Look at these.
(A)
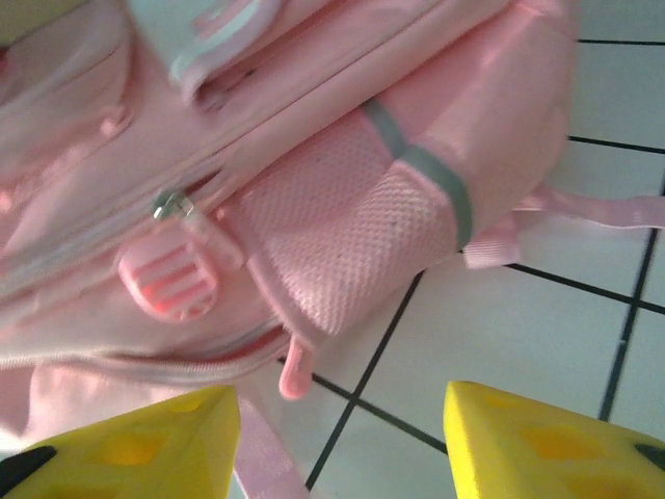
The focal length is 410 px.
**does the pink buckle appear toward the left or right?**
left

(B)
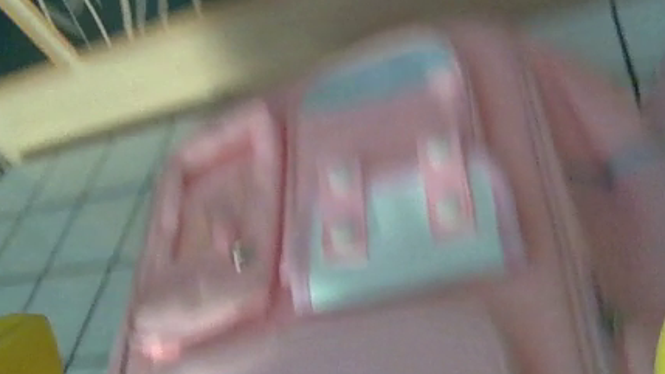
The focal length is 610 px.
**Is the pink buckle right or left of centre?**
right

